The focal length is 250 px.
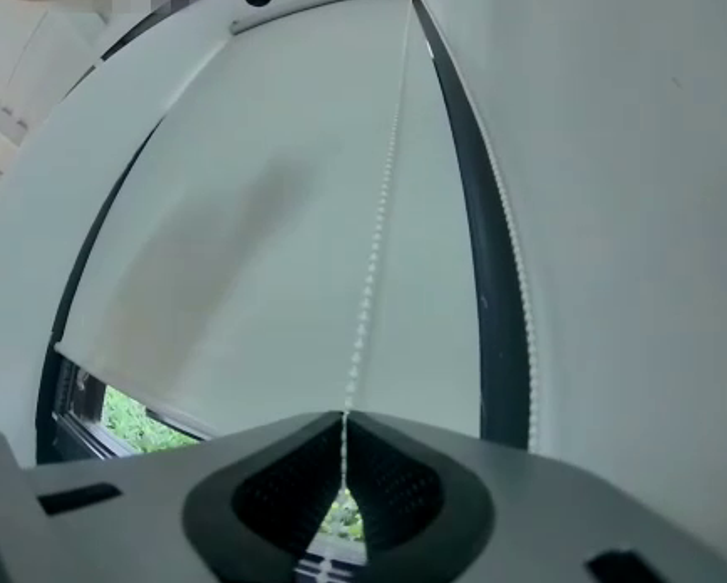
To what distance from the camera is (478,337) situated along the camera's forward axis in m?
0.187

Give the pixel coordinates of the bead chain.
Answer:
[377, 232]

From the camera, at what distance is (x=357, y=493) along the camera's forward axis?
3.57 inches

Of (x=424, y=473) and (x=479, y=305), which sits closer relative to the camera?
(x=424, y=473)

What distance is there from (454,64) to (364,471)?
0.526 m

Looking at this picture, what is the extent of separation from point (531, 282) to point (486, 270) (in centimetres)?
3.8

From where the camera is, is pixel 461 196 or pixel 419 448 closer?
pixel 419 448

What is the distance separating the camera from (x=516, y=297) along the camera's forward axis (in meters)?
0.189

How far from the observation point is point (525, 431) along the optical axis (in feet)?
0.508

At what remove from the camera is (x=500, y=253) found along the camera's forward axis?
20.5 cm

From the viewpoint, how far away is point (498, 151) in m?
0.230

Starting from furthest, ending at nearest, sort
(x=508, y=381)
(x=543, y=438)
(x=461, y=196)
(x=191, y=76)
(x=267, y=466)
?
(x=191, y=76)
(x=461, y=196)
(x=508, y=381)
(x=543, y=438)
(x=267, y=466)

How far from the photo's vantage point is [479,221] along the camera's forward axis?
220 millimetres

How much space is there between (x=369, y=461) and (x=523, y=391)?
140 millimetres

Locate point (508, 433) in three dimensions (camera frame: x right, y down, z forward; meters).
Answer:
(0.105, 0.101, 0.157)

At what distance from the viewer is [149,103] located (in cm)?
46.0

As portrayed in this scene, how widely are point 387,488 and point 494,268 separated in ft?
0.603

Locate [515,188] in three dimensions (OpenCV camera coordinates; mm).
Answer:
(140, -93, 205)
